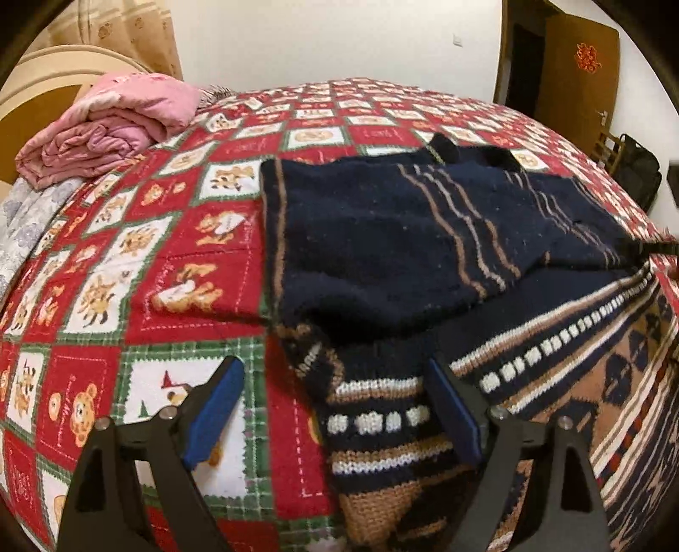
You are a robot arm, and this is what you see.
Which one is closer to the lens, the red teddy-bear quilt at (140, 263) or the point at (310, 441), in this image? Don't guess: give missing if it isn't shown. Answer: point at (310, 441)
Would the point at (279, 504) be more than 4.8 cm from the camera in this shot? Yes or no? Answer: yes
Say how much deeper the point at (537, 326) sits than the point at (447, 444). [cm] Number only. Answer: 3.1
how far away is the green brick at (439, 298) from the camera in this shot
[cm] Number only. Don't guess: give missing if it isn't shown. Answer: missing
